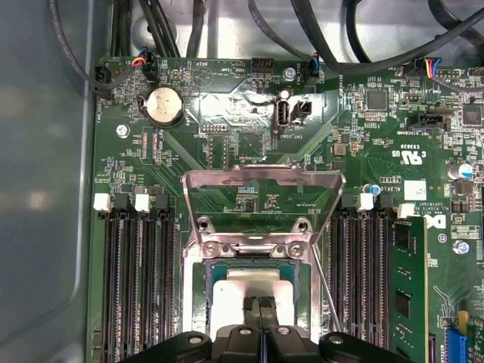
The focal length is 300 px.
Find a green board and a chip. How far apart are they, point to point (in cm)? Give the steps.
Green board: pixel (353, 132), depth ≈ 17.6 cm
Chip: pixel (376, 101), depth ≈ 17.7 cm
Gap in the image plane ≈ 2.4 cm
Depth gap = 17.7 - 17.6 = 0.1 cm
Straight-line distance = √(gap in the image plane² + depth gap²) = √(2.4² + 0.1²) = 2.4 cm
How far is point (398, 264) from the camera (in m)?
0.158
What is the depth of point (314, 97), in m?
0.176
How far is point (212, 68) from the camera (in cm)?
17.5
